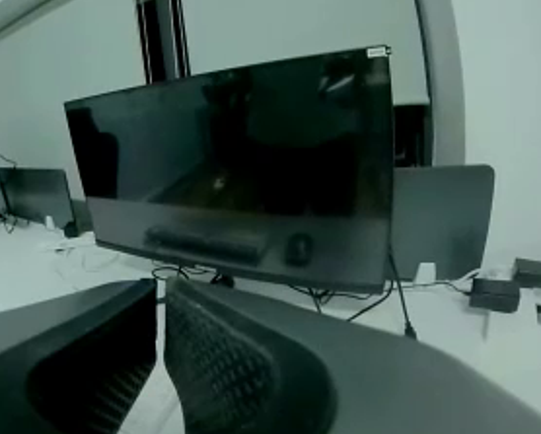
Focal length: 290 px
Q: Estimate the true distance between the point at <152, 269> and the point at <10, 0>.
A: 127.0 cm
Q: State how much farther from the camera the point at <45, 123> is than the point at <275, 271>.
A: 47.9 cm
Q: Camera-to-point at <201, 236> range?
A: 53.6 cm
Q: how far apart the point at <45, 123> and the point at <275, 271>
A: 120.0 cm
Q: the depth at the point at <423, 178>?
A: 56.5 cm
